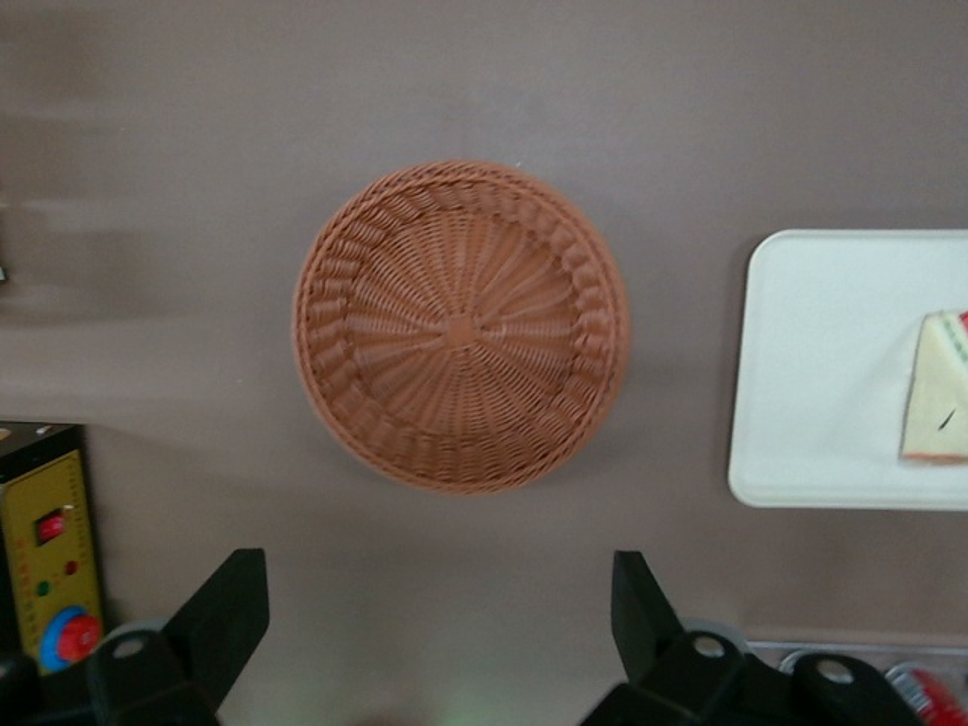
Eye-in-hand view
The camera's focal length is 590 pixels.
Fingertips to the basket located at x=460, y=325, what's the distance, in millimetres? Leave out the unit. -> 397
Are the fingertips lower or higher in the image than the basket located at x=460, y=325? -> lower
